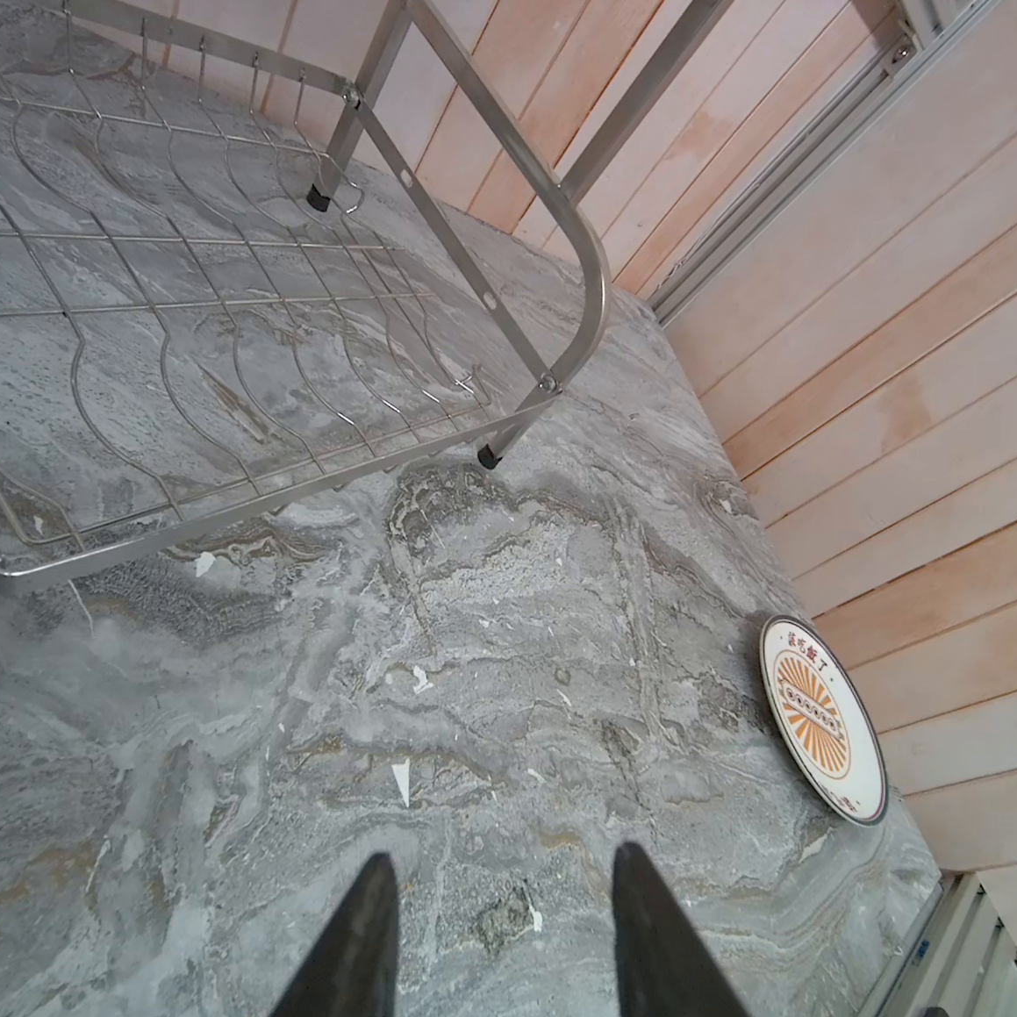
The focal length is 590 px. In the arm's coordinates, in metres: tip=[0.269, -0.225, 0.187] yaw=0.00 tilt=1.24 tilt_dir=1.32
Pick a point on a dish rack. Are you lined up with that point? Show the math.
Dish rack: at (103, 250)
Going straight down, the gripper lands at: (217, 969)
Offset right in the image ≈ -0.146 m
Offset up in the image ≈ 0.287 m
Image right, in the arm's axes = (cos(yaw), sin(yaw)) = (cos(0.00), sin(0.00)) = (1.000, 0.000)
Image up, in the arm's axes = (-sin(yaw), cos(yaw)) = (0.000, 1.000)
Move = offset right × image right + offset up × image up = -0.146 × (1.000, 0.000) + 0.287 × (0.000, 1.000) = (-0.146, 0.287) m
Goal = tip + move = (0.269, -0.225) + (-0.146, 0.287) = (0.123, 0.062) m
Distance to move = √((-0.146)² + 0.287²) = 0.322 m
Lined up (within 0.02 m)? 0.322 ≥ 0.02, so no
